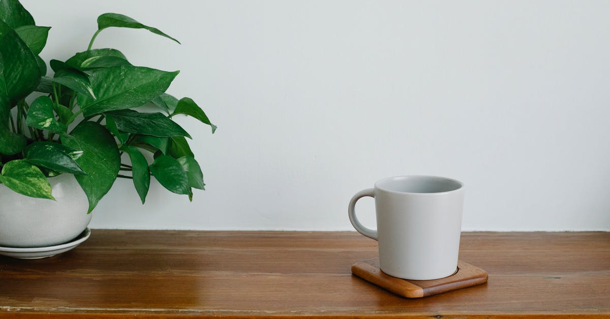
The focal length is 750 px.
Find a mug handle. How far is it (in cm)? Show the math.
Position in the image: (353, 213)
Opposite edges: (359, 191), (363, 234)
Apparent size = sqrt((363 - 359)**2 + (234 - 191)**2) = 43 px
Real size ~ 4.3 cm
Distance from the camera = focal length * real size / apparent size = 750 * 4.3 / 43 = 75.0 cm
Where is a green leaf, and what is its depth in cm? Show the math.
Position in the image: (124, 87)
Opposite edges: (78, 99), (177, 74)
Apparent size = sqrt((177 - 78)**2 + (99 - 74)**2) = 102 px
Real size ~ 9.5 cm
Distance from the camera = focal length * real size / apparent size = 750 * 9.5 / 102 = 69.9 cm
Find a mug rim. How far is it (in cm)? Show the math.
Position in the image: (420, 194)
Opposite edges: (374, 184), (463, 185)
Apparent size = sqrt((463 - 374)**2 + (185 - 184)**2) = 89 px
Real size ~ 8.4 cm
Distance from the camera = focal length * real size / apparent size = 750 * 8.4 / 89 = 70.8 cm
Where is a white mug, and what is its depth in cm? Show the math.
Position in the image: (415, 225)
Opposite edges: (395, 176), (438, 278)
Apparent size = sqrt((438 - 395)**2 + (278 - 176)**2) = 111 px
Real size ~ 10.1 cm
Distance from the camera = focal length * real size / apparent size = 750 * 10.1 / 111 = 68.2 cm
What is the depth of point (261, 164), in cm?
89.2
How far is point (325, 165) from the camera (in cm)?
89.2
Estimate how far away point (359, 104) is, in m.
0.880
